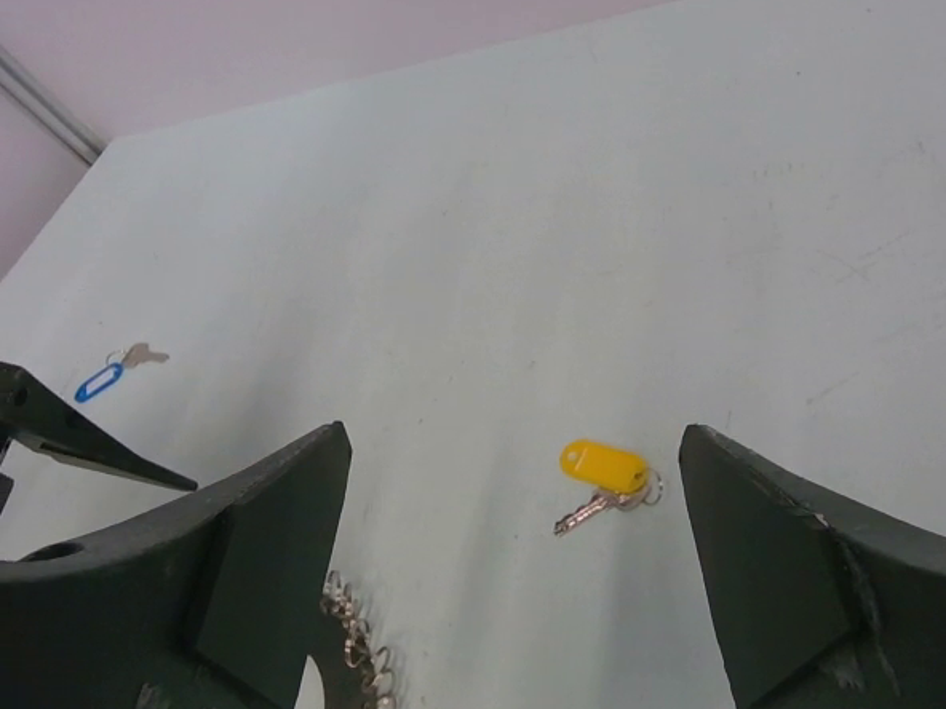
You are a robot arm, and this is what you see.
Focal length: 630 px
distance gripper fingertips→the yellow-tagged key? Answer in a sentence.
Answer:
Distance is 18.1 cm.
